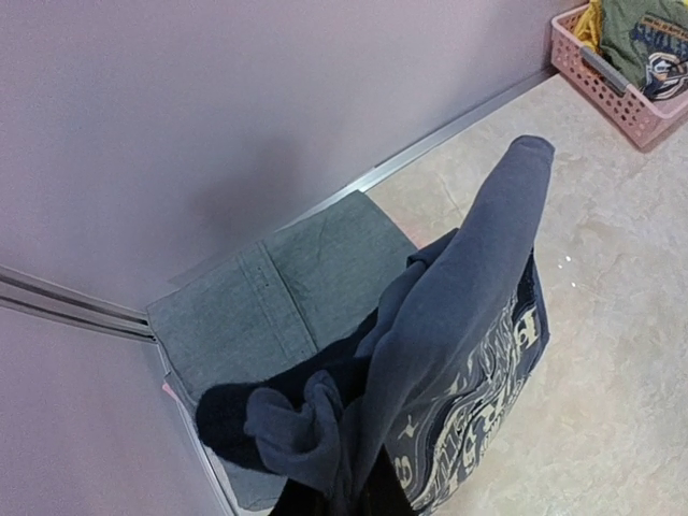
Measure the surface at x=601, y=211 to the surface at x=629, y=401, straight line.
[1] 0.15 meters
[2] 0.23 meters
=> [2] 0.23 meters
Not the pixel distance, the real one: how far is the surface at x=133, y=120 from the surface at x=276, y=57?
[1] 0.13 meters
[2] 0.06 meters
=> [1] 0.13 meters
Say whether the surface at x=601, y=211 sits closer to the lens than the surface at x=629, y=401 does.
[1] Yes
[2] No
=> [2] No
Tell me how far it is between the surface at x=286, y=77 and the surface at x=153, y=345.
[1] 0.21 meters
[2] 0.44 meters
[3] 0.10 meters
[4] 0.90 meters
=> [2] 0.44 meters
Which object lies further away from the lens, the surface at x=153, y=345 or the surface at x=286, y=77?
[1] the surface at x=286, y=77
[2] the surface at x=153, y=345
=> [2] the surface at x=153, y=345
